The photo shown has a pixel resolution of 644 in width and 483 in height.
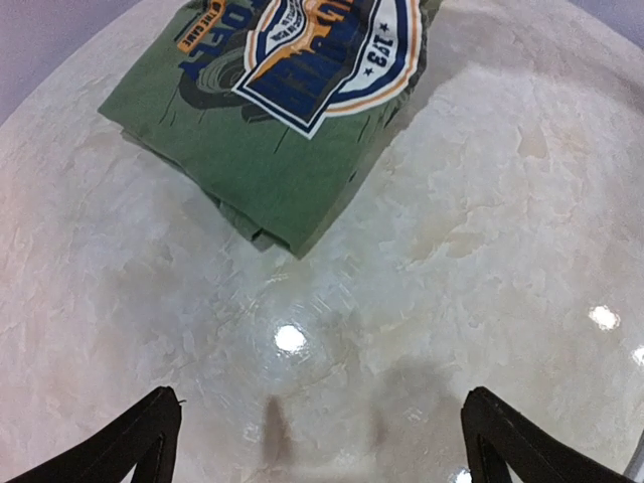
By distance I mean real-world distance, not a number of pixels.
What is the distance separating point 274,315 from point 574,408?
0.198 m

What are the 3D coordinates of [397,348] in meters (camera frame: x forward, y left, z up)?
(0.180, -0.044, -0.062)

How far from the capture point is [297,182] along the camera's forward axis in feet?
0.636

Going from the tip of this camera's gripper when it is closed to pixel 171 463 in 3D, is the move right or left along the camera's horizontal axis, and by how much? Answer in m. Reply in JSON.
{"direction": "left", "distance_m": 0.046}

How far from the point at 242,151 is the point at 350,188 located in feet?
0.239

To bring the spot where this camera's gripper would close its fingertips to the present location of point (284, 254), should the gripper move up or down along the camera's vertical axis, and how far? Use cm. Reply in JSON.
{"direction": "up", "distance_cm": 4.2}

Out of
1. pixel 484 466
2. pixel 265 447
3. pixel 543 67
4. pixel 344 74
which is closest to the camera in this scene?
pixel 484 466

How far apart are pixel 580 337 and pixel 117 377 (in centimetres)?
29.9

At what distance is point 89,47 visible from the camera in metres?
0.328

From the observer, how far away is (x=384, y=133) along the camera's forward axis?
0.235 meters

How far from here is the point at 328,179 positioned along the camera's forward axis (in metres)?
0.193

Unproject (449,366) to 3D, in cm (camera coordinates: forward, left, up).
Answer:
(17.4, -7.3, -7.3)

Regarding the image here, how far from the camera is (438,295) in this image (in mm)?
190

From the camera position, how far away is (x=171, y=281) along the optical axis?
0.204 metres

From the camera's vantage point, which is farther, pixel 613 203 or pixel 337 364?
pixel 613 203

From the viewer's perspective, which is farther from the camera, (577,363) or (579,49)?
(579,49)

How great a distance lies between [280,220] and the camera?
0.192 meters

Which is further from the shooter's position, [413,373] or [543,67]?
[543,67]

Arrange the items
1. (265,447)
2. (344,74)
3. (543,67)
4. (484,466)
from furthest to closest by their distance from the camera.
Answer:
(543,67)
(344,74)
(265,447)
(484,466)

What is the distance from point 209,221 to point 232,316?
0.065 m

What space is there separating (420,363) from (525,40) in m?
0.335

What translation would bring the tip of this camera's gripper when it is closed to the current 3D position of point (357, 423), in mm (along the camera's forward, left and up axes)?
(74, -20, -49)

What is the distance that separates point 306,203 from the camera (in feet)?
0.631

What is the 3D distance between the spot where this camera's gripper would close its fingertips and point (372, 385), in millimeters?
91

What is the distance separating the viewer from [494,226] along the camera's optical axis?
203mm

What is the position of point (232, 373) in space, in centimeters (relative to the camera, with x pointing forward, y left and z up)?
(18.1, 4.9, -7.8)

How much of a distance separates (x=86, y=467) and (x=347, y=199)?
0.638ft
